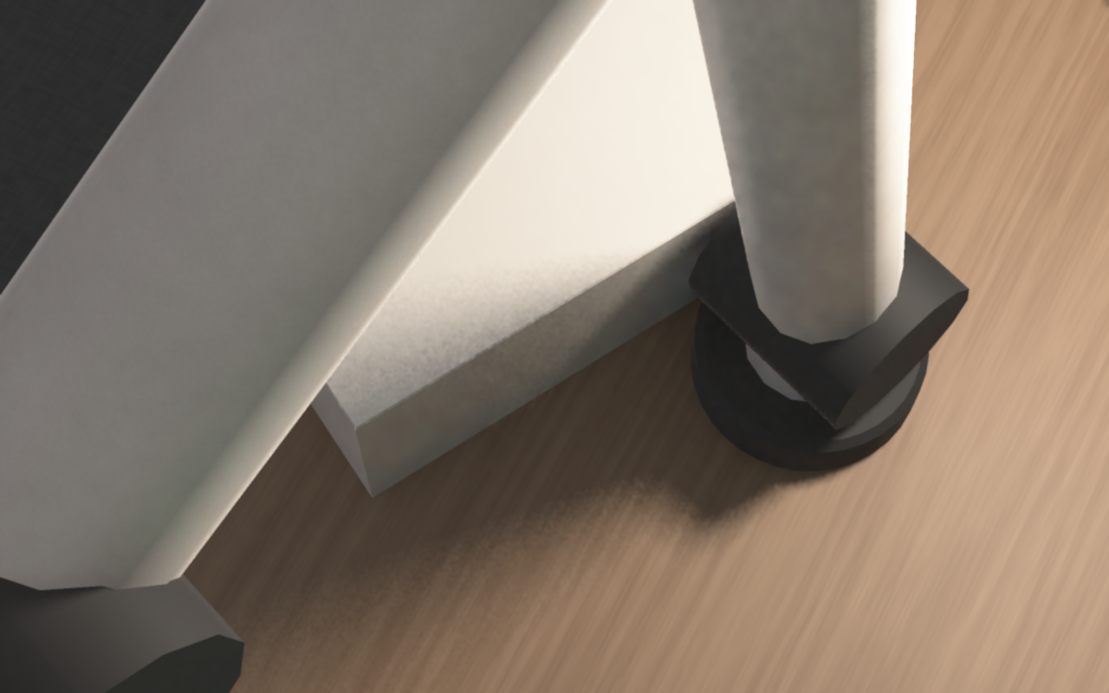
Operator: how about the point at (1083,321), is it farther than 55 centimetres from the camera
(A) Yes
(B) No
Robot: (A)
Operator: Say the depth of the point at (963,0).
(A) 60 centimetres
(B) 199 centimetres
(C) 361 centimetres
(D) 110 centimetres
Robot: (D)
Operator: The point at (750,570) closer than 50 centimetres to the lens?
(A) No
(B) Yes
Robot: (A)
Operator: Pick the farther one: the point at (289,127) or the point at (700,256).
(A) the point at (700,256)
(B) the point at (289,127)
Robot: (A)
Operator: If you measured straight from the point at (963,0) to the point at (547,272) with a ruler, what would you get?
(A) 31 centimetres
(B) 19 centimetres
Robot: (A)
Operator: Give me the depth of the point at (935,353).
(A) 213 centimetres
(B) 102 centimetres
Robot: (B)
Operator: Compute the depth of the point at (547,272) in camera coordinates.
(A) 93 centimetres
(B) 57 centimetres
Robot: (A)
